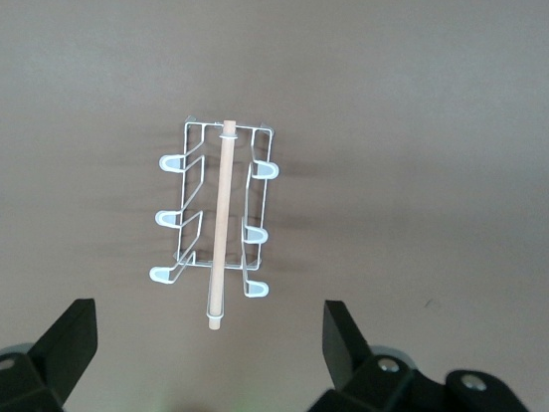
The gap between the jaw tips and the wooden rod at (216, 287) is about 29.6 centimetres.
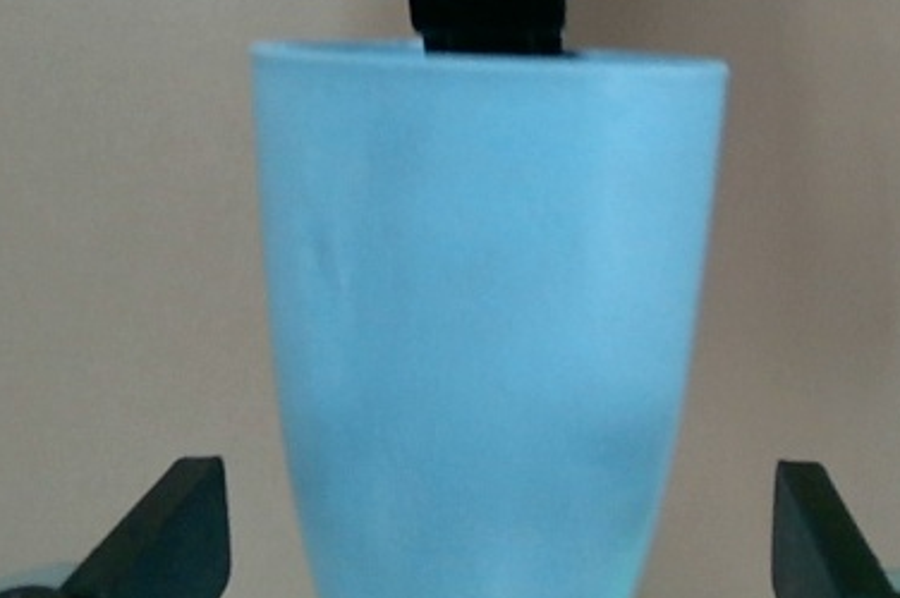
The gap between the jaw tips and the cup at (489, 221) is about 6.0 centimetres.
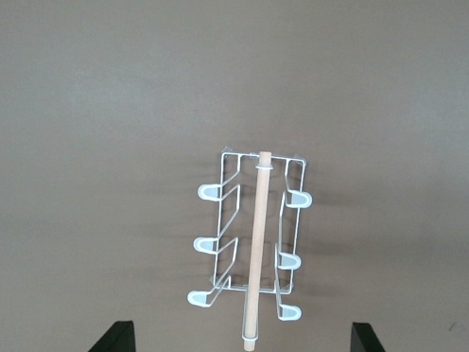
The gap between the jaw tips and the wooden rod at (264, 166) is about 27.4 centimetres.
